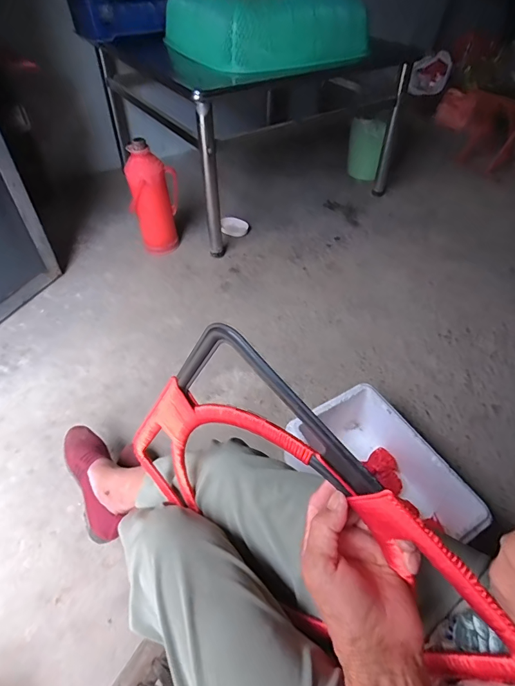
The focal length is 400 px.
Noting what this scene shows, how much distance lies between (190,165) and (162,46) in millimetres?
836

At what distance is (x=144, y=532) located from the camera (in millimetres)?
400

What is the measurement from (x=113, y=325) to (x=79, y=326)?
0.102 meters

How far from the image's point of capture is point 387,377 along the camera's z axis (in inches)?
42.78

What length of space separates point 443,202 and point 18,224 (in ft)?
5.194

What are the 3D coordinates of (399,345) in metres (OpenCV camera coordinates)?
(0.414, 0.008, 1.158)

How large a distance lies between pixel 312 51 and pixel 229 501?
1.442 metres

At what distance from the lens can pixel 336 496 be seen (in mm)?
298

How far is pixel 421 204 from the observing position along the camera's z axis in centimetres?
169.9

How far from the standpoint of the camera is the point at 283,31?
1.237 m

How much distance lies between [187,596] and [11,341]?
1089 millimetres

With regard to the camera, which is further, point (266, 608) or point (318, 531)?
point (266, 608)

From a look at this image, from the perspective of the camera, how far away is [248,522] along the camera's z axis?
1.417 ft

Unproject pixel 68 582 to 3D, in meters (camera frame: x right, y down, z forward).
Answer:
(-0.354, 0.448, 0.743)

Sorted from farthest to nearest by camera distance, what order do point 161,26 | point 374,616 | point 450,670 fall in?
point 161,26, point 450,670, point 374,616

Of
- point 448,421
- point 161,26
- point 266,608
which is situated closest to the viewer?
point 266,608

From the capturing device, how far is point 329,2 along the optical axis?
4.084ft

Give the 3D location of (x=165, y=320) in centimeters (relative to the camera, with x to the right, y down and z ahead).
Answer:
(-29.1, -7.3, 126.1)

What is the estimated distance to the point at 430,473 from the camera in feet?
2.552

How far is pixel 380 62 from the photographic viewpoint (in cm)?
151.0

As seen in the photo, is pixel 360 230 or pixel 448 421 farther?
pixel 360 230

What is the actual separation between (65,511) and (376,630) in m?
0.775

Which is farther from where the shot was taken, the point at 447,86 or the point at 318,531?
the point at 447,86
